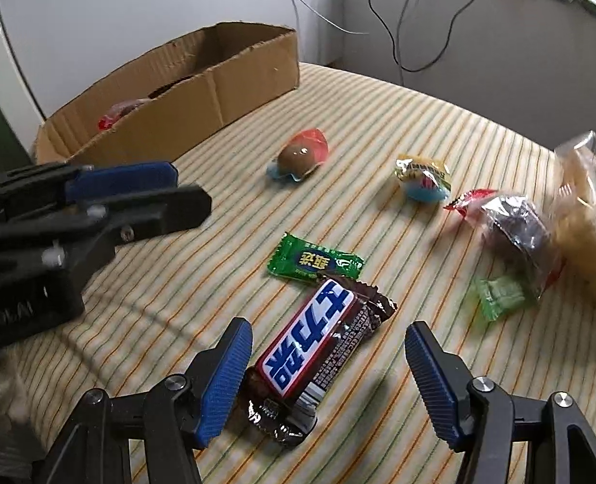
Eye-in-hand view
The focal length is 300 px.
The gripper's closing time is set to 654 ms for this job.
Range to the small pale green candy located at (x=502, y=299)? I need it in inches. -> That's 5.0 inches.
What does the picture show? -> Black and blue gripper fingers are around a brown-wrapped chocolate bar on a striped tablecloth, with other wrapped candies and a cardboard box nearby.
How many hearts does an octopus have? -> Three
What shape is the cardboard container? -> Rectangular, open-topped box
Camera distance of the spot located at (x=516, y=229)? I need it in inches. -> I'd say 4.9 inches.
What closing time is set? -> 654 ms
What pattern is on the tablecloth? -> Thin colored stripes
